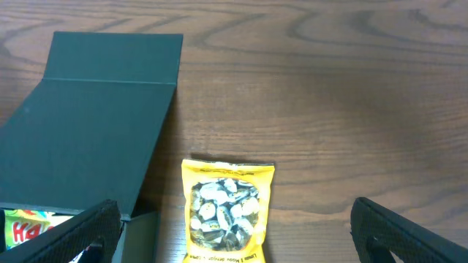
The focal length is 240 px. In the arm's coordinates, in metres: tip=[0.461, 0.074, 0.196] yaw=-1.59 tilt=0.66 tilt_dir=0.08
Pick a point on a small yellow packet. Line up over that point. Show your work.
Small yellow packet: pixel (227, 187)
Where the gripper would land: (243, 197)
Gap right in the image: about -0.019 m
Gap up in the image: about 0.011 m
Image right, in the arm's axes = (cos(yaw), sin(yaw)) = (cos(-1.59), sin(-1.59)) = (-0.019, -1.000)
Image up, in the arm's axes = (-sin(yaw), cos(yaw)) = (1.000, -0.019)
Move = gap right * image right + gap up * image up = -0.019 * (-0.019, -1.000) + 0.011 * (1.000, -0.019) = (0.011, 0.019) m
Target = tip + move = (0.461, 0.074) + (0.011, 0.019) = (0.472, 0.093) m
Length of the move = sqrt(0.011^2 + 0.019^2) = 0.022 m
Lined up before the move (within 0.02 m)? 0.022 >= 0.02, so no
